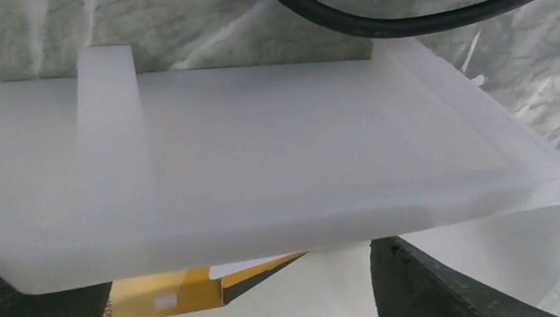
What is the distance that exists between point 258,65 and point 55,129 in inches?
2.68

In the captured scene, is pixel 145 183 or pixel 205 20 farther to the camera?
pixel 205 20

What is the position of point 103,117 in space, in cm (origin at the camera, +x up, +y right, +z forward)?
(1.0, -4.2, 11.0)

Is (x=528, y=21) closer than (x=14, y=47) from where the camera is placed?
No

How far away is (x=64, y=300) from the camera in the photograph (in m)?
0.11

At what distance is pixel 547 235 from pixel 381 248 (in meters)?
0.05

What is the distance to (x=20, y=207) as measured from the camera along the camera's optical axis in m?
0.09

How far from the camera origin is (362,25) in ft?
0.45

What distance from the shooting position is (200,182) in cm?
10.0

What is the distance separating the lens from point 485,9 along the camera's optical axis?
151 mm

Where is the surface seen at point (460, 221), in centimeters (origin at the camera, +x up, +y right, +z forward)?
(-1.4, 3.9, 10.3)

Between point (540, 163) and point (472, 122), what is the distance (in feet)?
0.07

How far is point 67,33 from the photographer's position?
129 mm

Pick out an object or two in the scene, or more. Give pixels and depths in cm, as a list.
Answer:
- gold-orange plastic credit card (164, 300): 17.9 cm
- white translucent plastic tray (257, 166): 10.6 cm

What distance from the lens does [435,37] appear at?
0.567 ft

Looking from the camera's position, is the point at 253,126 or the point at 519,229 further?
the point at 519,229

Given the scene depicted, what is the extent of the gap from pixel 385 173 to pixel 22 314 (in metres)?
0.08

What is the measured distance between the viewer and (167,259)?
0.275 ft
